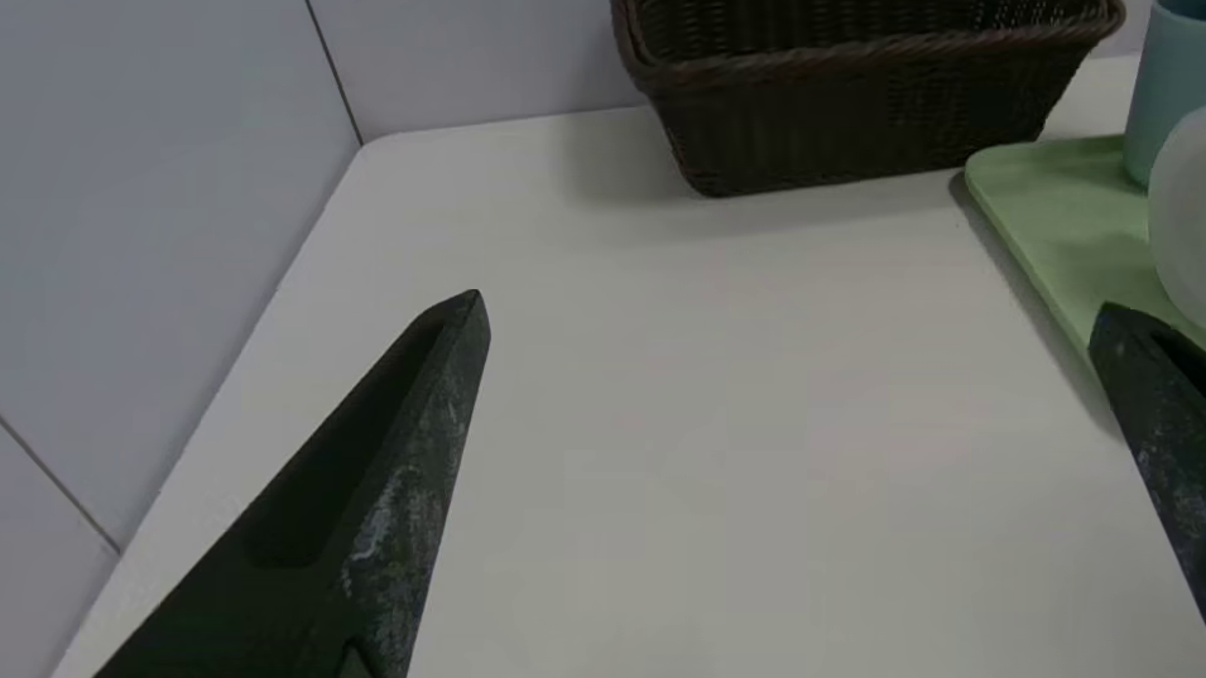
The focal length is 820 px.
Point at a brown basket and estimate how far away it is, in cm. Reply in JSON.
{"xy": [841, 63], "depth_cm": 44.1}
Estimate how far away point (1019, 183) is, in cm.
50.7
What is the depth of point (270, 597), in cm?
7.0
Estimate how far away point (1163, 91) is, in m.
0.45
